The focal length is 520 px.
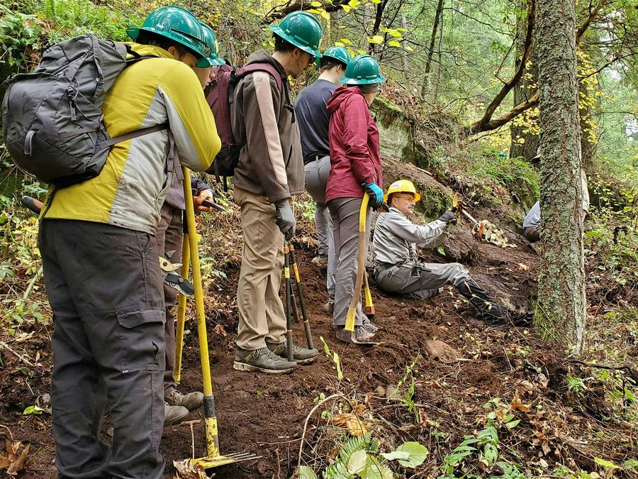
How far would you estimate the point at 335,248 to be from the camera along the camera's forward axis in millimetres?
5260

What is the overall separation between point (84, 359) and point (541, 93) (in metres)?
4.80

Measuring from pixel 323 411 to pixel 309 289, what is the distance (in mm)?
2930

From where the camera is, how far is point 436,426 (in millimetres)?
3675

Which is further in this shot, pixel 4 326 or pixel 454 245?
pixel 454 245

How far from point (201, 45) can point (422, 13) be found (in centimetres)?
1125

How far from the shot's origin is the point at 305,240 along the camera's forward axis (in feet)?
23.8

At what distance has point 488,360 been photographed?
16.2ft

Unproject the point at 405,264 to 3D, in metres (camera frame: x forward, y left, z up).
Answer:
(6.44, -1.06, -0.31)

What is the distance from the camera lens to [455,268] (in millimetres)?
6496

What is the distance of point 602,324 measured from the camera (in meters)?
6.34

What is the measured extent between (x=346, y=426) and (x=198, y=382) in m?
1.32

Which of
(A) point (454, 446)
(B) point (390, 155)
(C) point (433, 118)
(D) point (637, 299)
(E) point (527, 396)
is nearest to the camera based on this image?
(A) point (454, 446)

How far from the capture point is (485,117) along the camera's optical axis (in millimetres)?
11236

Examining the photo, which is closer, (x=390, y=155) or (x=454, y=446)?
(x=454, y=446)

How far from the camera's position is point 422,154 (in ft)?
33.4

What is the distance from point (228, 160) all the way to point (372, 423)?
2178 mm

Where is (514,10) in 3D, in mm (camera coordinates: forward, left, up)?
(10474, -3908, 4584)

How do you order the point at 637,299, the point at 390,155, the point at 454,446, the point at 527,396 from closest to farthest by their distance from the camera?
1. the point at 454,446
2. the point at 527,396
3. the point at 637,299
4. the point at 390,155

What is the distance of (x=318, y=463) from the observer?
3.07 m

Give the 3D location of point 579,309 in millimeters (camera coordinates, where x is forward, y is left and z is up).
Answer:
(5165, -2568, -692)

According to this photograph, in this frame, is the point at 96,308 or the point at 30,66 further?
the point at 30,66

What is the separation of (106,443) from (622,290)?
7151 millimetres
